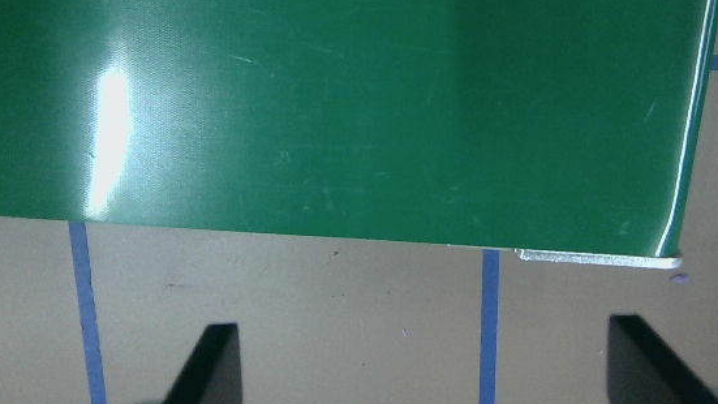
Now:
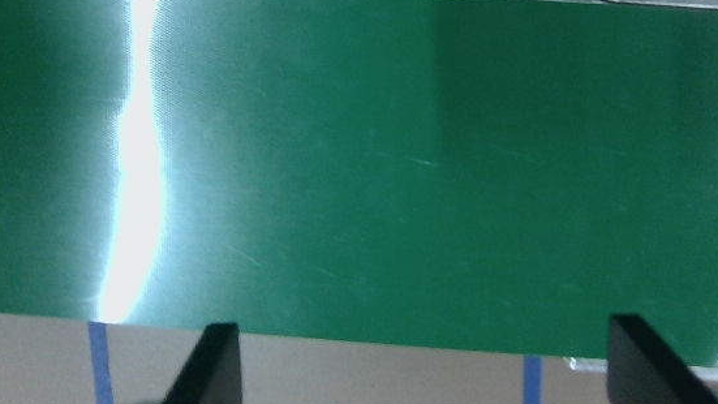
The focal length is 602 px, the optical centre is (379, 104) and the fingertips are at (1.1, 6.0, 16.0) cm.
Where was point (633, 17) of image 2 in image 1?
out of view
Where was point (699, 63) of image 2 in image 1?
out of view
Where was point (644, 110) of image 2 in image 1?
[590, 18]
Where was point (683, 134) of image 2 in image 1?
[626, 41]
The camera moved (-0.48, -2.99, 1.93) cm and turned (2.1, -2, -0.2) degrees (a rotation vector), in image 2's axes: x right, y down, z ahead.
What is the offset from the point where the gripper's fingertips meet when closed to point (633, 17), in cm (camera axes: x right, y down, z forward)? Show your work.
In image 1: out of view, so can't triangulate
Depth by eye ~ 23.8 cm
Right of the camera = (x - centre x) * depth / focal length = (633 - 379) * 23.8 / 602 = 10.0 cm
Down from the camera = (y - centre y) * depth / focal length = (17 - 104) * 23.8 / 602 = -3.4 cm
Offset = (right, down, depth) - fingertips = (10.0, -3.4, 23.8) - (1.1, 6.0, 16.0) = (8.9, -9.4, 7.8) cm
If I closed now, would that point be between the fingertips? no
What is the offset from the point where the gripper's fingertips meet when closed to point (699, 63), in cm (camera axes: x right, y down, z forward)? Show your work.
In image 1: out of view, so can't triangulate
Depth by eye ~ 24.0 cm
Right of the camera = (x - centre x) * depth / focal length = (699 - 379) * 24.0 / 602 = 12.8 cm
Down from the camera = (y - centre y) * depth / focal length = (63 - 104) * 24.0 / 602 = -1.6 cm
Offset = (right, down, depth) - fingertips = (12.8, -1.6, 24.0) - (1.1, 6.0, 16.0) = (11.7, -7.6, 8.0) cm
If I closed now, would that point be between the fingertips? no
